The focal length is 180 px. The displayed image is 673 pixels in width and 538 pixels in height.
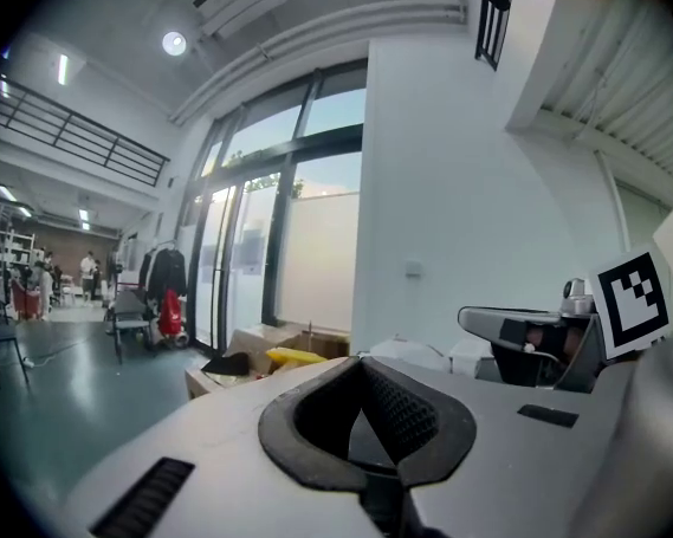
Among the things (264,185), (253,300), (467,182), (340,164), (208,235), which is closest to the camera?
(467,182)

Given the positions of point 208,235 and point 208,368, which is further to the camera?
point 208,235

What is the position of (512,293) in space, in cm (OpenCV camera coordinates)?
(105.7, 15.7, 79.2)

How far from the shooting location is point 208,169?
269.1cm

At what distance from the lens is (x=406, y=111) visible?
1.127 metres

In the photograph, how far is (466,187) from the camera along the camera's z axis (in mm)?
935

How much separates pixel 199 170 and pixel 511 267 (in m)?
4.725

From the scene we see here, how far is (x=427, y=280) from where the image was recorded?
99.4 centimetres

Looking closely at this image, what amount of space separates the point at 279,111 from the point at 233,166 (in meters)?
1.141

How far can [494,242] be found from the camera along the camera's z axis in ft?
2.805

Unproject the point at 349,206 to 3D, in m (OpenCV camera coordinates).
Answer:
(0.112, -0.568, 1.570)

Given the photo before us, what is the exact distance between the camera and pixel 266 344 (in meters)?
1.157

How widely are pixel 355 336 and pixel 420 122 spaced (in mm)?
1666

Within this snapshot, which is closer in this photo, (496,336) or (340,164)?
(496,336)

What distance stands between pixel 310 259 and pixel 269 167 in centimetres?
135.6

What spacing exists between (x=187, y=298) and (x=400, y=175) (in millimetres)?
3015

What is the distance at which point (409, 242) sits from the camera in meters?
1.050

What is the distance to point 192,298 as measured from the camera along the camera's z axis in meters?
2.258

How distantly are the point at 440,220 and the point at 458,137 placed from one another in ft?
2.319

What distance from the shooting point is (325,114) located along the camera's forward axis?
1.873 m

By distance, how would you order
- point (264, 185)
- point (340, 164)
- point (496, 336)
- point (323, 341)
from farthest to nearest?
point (264, 185) → point (340, 164) → point (323, 341) → point (496, 336)

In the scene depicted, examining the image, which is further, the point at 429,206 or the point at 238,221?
the point at 238,221

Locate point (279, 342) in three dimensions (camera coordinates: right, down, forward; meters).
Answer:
(-0.393, 0.500, 1.169)
